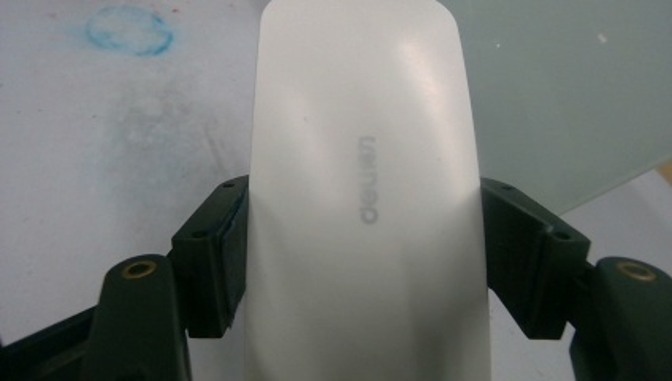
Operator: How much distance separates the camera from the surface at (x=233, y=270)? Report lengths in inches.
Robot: roughly 3.0 in
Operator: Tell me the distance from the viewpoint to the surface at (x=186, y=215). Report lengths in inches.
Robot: roughly 6.9 in
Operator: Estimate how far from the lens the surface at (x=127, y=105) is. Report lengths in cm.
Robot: roughly 19.5 cm
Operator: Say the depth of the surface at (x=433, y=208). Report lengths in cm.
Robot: roughly 8.6 cm
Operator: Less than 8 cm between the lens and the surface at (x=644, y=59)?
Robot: no
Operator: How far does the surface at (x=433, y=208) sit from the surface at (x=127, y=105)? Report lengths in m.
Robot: roughly 0.187 m
